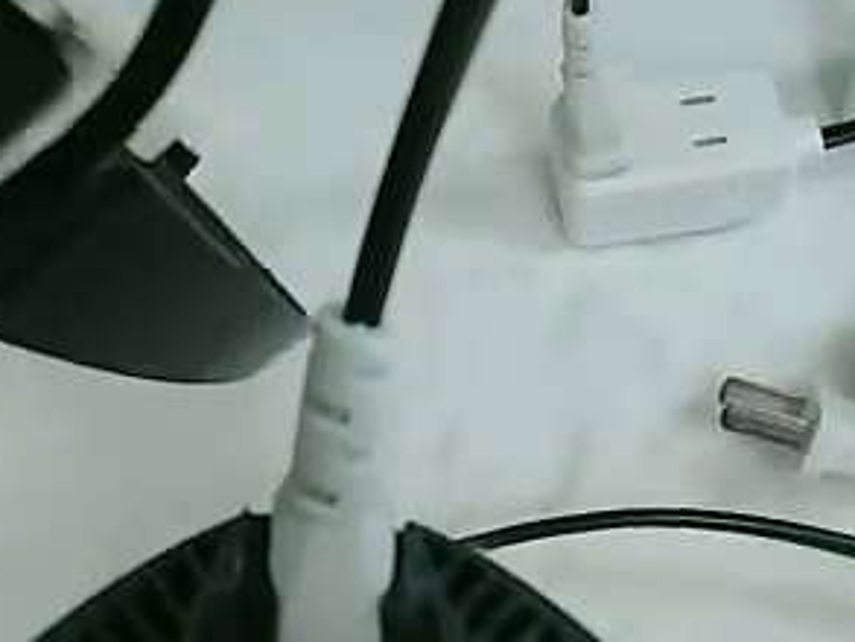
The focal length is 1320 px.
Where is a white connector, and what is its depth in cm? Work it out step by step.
Location: (660, 156)
Endpoints: (553, 120), (784, 196)
Size in the image = √((784 − 553)² + (196 − 120)²) = 243 px
Real size ≈ 5.4 cm
Distance = focal length × real size ÷ size in the image = 1320 × 5.4 ÷ 243 = 29.3 cm
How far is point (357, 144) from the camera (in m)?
0.324
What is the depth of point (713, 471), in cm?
26.3
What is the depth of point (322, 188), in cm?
31.7
